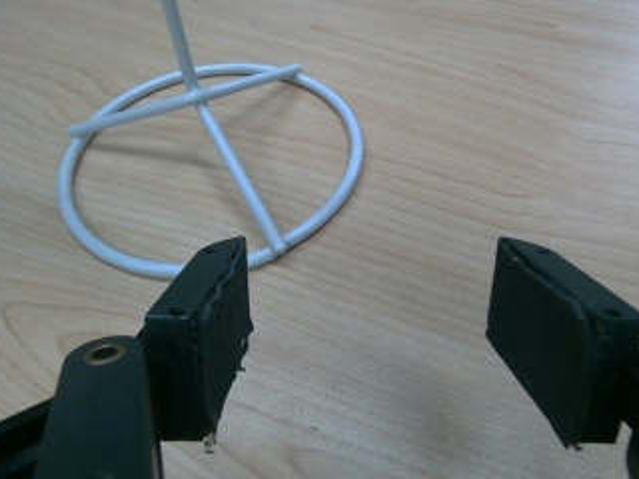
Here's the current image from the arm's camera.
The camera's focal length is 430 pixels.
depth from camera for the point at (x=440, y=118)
20.7 centimetres
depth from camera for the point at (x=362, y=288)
15.3 centimetres
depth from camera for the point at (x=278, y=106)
21.8 centimetres
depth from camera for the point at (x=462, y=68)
23.1 centimetres
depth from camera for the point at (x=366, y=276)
15.6 centimetres
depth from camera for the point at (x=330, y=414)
12.9 centimetres
